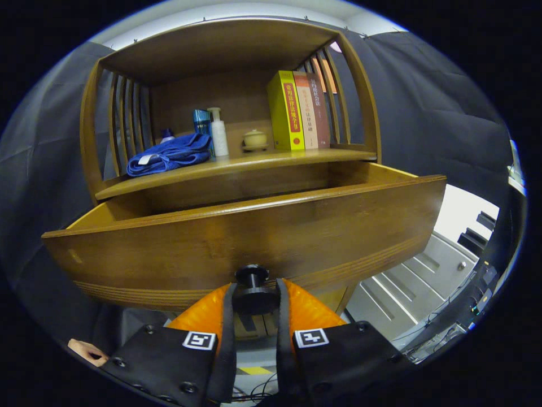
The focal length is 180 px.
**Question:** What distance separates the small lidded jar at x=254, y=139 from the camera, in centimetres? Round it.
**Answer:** 51

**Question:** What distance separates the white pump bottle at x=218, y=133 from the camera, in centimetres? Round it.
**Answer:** 51

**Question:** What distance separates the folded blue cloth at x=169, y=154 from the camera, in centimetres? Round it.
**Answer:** 33

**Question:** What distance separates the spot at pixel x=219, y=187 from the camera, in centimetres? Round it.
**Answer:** 43

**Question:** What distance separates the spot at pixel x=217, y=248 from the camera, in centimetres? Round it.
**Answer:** 13

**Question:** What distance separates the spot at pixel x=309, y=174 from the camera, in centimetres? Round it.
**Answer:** 45

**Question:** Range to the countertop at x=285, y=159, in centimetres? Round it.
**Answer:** 28

